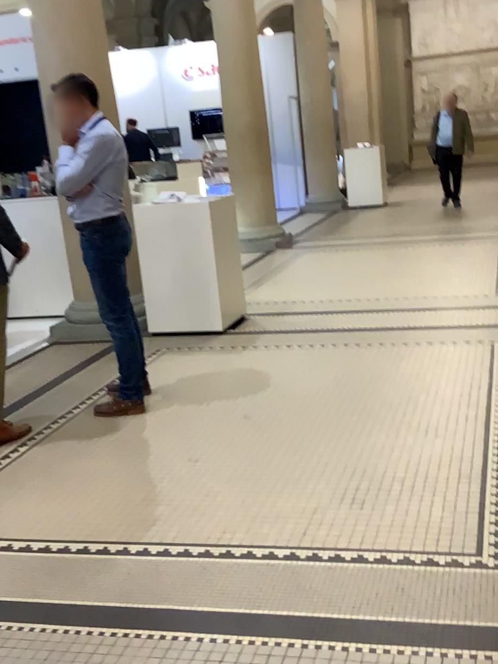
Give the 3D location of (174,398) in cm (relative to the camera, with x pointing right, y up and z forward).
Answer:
(-43, -38, 497)

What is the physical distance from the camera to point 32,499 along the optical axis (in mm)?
3786

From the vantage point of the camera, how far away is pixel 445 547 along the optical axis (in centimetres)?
296

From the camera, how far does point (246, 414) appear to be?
4.56 m

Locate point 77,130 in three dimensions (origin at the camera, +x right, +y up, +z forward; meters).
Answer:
(-0.90, 1.05, 4.55)

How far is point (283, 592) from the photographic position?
280 cm

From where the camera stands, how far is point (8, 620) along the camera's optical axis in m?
2.83

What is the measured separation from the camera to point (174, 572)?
3.00m

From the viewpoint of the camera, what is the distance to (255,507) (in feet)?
11.3

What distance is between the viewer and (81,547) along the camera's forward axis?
327cm

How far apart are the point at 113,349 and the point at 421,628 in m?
2.74

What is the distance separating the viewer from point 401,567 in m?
2.86

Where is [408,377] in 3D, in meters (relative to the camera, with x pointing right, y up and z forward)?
(0.90, -0.26, 4.79)
